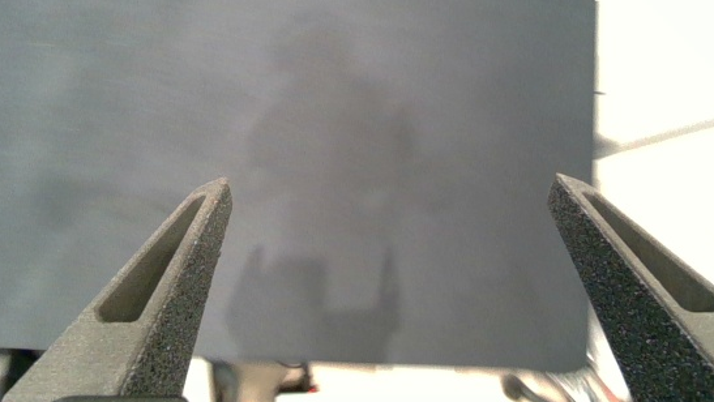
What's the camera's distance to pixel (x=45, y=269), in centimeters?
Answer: ~29.0 centimeters.
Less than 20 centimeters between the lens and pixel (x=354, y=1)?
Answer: No.
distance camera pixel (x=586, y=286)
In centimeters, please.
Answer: ~10.6 centimeters.
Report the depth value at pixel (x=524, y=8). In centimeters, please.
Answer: ~37.8 centimeters.
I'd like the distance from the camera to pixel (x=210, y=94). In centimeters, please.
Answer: ~32.0 centimeters.
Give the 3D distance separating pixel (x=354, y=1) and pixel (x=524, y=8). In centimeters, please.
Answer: ~15.4 centimeters.
